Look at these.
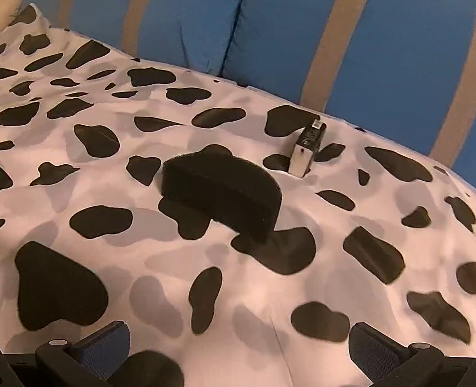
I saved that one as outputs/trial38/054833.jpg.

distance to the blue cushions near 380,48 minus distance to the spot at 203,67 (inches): -6.0
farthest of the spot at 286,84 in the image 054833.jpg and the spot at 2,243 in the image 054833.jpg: spot at 286,84 in the image 054833.jpg
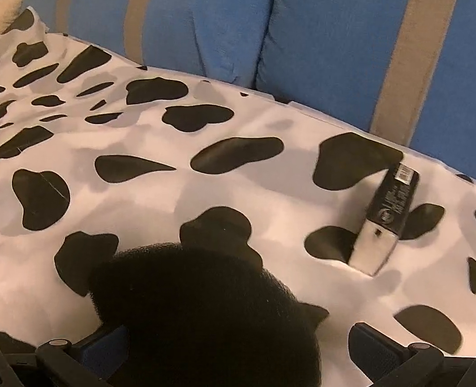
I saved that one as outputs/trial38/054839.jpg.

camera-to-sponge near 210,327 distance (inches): 4.5
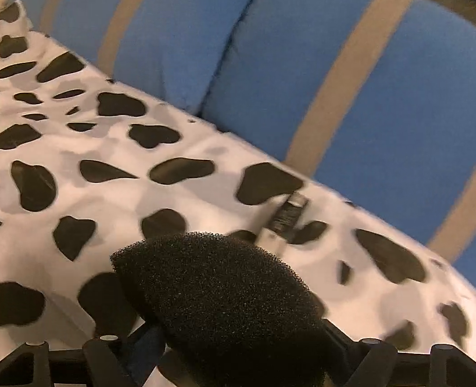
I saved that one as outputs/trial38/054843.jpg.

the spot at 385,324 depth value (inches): 11.4
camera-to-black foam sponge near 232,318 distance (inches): 4.5
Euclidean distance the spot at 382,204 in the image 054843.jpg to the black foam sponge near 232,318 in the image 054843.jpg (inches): 13.6
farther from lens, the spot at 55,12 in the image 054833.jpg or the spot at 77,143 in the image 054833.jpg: spot at 55,12 in the image 054833.jpg
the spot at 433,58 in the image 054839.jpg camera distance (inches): 10.2
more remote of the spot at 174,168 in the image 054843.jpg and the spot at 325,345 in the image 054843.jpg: spot at 174,168 in the image 054843.jpg
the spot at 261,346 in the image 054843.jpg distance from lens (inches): 4.2
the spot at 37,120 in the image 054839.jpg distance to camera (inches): 15.2
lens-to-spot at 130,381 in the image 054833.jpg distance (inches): 7.7
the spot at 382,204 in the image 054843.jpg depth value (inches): 15.9
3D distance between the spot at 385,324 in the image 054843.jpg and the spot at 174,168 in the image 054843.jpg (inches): 11.8
